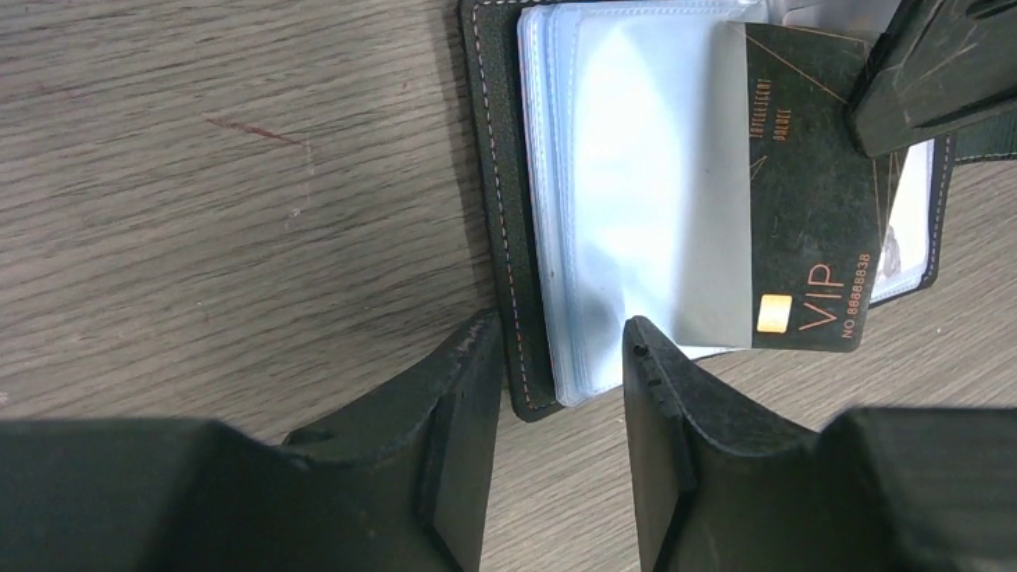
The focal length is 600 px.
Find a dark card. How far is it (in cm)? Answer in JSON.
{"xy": [821, 186], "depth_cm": 15.7}
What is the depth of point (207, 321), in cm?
12.5
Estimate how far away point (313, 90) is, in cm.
12.3
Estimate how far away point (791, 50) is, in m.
0.149
